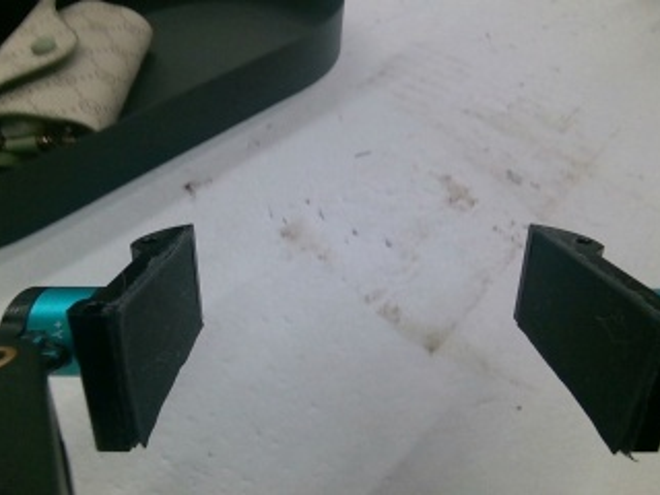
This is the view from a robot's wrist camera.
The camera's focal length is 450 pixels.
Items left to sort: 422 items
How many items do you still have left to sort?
I have 422 items left to sort.
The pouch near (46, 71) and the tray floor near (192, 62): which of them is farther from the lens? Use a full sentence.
Of the pouch near (46, 71) and the tray floor near (192, 62), the one sitting further away is the tray floor.
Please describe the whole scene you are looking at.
A white surface with brownish smudges and small dark specks fills most of the view. At the upper left, a dark tray with a raised rim holds a beige patterned item with a snap-like button. My two black gripper fingers are open on either side, with nothing between them but the surface.
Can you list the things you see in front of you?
Patterned beige pouch, dark tray, stained white surface, gripper fingers
